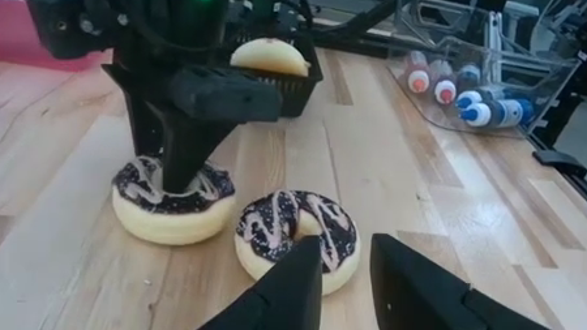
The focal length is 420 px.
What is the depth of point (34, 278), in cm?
23.9
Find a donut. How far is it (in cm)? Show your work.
Location: (287, 217)
Endpoints: (237, 226), (359, 252)
Apparent size = sqrt((359 - 237)**2 + (252 - 226)**2) = 125 px
Actual size ~ 7.9 cm
Depth = focal length * actual size / apparent size = 420 * 7.9 / 125 = 26.5 cm
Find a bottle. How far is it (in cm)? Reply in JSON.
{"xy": [501, 114], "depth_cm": 53.0}
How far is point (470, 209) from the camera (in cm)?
38.6
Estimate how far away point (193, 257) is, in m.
0.275
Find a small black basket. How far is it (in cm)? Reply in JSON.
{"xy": [296, 86], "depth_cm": 43.4}
